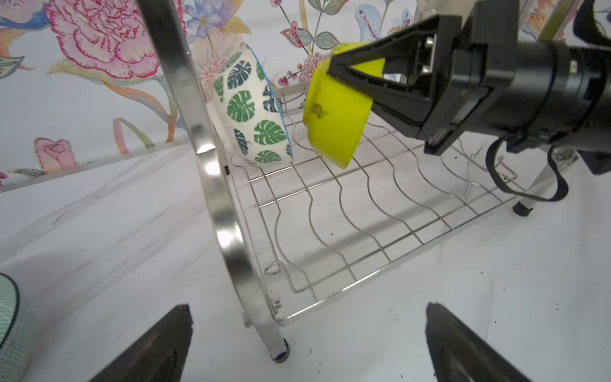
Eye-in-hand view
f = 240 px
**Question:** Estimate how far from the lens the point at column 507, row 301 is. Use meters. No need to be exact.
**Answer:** The point at column 507, row 301 sits about 0.23 meters away.

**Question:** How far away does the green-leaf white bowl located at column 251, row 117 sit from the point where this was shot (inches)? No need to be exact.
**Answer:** Looks like 8 inches.

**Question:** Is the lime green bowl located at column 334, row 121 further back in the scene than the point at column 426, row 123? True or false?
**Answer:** True

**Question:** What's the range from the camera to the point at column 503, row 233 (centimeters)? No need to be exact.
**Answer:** It's roughly 27 centimeters from the lens.

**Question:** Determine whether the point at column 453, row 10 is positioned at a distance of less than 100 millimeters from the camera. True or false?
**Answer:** False

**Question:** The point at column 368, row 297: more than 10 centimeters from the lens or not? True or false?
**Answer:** True

